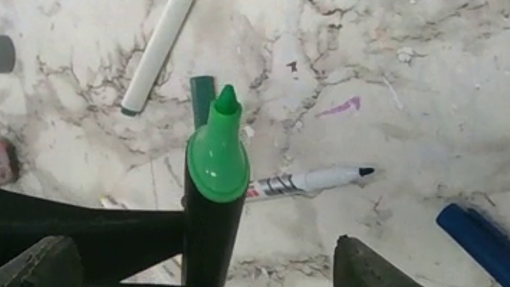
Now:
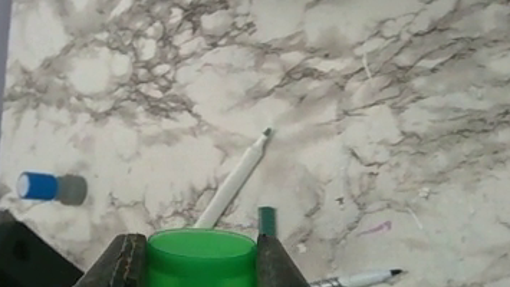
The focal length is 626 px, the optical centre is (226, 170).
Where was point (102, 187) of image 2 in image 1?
[29, 49]
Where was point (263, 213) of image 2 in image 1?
[200, 84]
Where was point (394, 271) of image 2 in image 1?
[363, 170]
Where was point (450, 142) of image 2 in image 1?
out of view
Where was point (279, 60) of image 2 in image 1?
out of view
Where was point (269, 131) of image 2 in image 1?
out of view
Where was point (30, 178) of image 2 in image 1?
out of view
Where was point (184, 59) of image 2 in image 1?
out of view
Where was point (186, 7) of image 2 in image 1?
out of view
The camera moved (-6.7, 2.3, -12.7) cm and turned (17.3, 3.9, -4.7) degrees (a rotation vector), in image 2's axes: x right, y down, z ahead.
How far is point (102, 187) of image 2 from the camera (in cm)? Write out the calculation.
In image 1: (29, 49)
Lens distortion: small
Without the rotation = (29, 49) rotated by (-17.3, -3.9, 4.7) degrees = (-13, 221)
Parallax in x = -13 - 102 = -115 px
Pixels from centre = -13 - 226 = -239 px
Depth = (focal length * move right - pixels from centre * move ahead) / parallax = (626 * (-6.7) - (-239) * (-12.7)) / (-115) = (-4194.2 - 3035.3) / (-115) = -7229.5 / (-115) = 62.9 cm
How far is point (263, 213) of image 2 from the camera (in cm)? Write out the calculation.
In image 1: (200, 84)
Lens distortion: small
Without the rotation = (200, 84) rotated by (-17.3, -3.9, 4.7) degrees = (156, 271)
Parallax in x = 156 - 263 = -107 px
Pixels from centre = 156 - 226 = -70 px
Depth = (focal length * move right - pixels from centre * move ahead) / parallax = (626 * (-6.7) - (-70) * (-12.7)) / (-107) = (-4194.2 - 889) / (-107) = -5083.2 / (-107) = 47.5 cm
